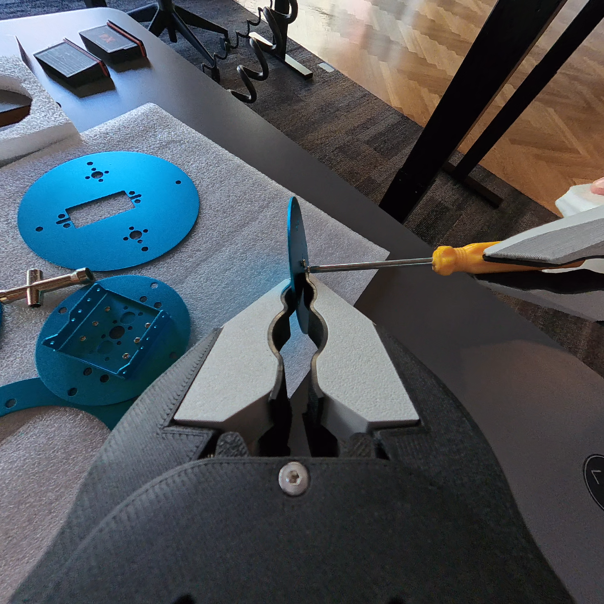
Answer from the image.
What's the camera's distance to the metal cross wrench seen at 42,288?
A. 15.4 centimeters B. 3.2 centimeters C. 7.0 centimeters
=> A. 15.4 centimeters
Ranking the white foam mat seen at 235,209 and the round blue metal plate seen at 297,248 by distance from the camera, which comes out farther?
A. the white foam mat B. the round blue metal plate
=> A. the white foam mat
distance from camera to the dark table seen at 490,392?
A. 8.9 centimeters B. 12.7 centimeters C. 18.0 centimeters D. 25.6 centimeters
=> C. 18.0 centimeters
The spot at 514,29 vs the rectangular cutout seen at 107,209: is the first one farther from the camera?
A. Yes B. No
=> A. Yes
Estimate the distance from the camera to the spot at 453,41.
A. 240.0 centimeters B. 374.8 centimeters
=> A. 240.0 centimeters
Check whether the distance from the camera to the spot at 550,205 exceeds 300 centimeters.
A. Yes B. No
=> B. No
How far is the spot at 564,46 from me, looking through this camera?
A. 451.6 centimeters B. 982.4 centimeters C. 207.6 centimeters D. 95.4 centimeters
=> D. 95.4 centimeters
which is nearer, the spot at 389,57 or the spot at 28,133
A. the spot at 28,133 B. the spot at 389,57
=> A. the spot at 28,133
